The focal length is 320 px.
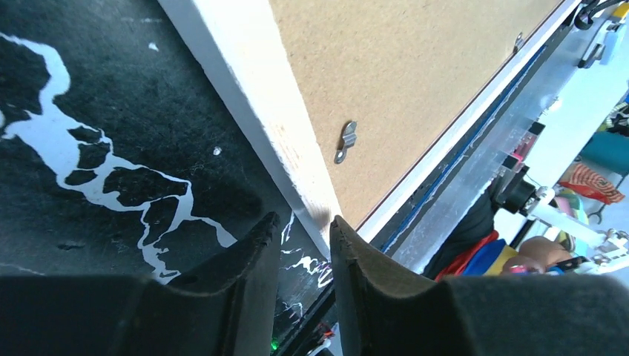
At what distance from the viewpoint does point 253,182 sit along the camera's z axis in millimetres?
129

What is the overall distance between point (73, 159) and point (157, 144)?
0.020 m

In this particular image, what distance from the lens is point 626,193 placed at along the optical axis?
6.667 ft

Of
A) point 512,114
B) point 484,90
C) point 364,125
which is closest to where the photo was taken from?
point 364,125

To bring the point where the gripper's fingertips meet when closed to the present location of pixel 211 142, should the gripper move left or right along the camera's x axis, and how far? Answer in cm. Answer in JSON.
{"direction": "left", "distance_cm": 2.9}

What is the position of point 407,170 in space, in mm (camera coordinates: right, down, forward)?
(70, -8, 227)

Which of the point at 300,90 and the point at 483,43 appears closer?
the point at 300,90

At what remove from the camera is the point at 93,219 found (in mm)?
88

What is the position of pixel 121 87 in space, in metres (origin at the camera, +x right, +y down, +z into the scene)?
(-0.044, -0.022, 0.074)

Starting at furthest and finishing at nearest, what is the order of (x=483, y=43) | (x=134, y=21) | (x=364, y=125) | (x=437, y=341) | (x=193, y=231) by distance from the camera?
(x=483, y=43)
(x=364, y=125)
(x=193, y=231)
(x=134, y=21)
(x=437, y=341)

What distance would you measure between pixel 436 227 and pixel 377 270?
0.536 metres

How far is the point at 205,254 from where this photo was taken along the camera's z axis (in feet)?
0.437

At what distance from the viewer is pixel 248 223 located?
0.471 feet

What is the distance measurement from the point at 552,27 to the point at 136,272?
357 mm

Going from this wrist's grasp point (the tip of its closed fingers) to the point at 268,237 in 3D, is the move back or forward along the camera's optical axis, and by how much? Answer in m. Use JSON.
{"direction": "back", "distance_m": 0.039}

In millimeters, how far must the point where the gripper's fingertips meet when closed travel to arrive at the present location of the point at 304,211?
10

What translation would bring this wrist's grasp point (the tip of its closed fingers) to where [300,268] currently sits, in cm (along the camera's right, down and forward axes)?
(-0.3, 4.2, 6.7)

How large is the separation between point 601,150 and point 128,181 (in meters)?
2.767

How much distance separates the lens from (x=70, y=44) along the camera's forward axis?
0.063m

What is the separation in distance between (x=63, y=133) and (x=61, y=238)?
0.102 ft

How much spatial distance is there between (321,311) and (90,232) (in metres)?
0.283

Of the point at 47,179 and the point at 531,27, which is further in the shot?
the point at 531,27

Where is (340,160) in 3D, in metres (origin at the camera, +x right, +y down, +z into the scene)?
(0.015, -0.010, 0.149)

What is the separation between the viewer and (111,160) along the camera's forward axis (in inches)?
3.25

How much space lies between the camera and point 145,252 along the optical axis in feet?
0.356

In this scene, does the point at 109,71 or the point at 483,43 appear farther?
the point at 483,43

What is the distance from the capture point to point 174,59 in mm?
80
